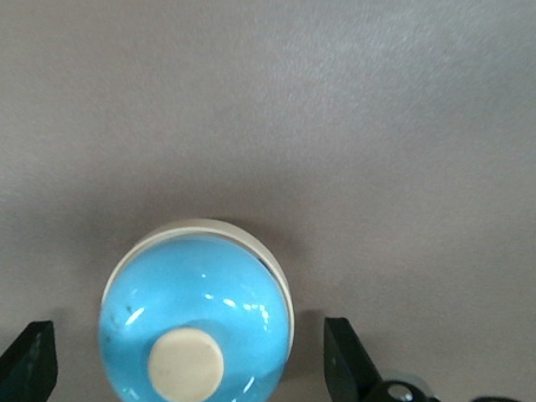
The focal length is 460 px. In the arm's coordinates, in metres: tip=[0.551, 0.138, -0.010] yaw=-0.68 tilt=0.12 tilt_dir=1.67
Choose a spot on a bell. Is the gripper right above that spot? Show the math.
Bell: pixel (195, 342)
Where the gripper would land: (189, 328)
Error right in the picture ≈ 0.008 m
Error up in the picture ≈ 0.013 m (measured parallel to the ground, though from here the point appears below the landing spot)
Picture right, in the arm's axes = (cos(yaw), sin(yaw)) = (cos(-0.68), sin(-0.68)) = (0.778, -0.629)
Picture up, in the arm's axes = (-sin(yaw), cos(yaw)) = (0.629, 0.778)
Move = error right · picture right + error up · picture up = 0.008 · (0.778, -0.629) + 0.013 · (0.629, 0.778) = (0.014, 0.005) m
Goal = tip + move = (0.551, 0.138) + (0.014, 0.005) = (0.565, 0.143) m
Length of the move = √(0.014² + 0.005²) = 0.015 m
Lined up (within 0.02 m)? 0.015 < 0.02, so yes
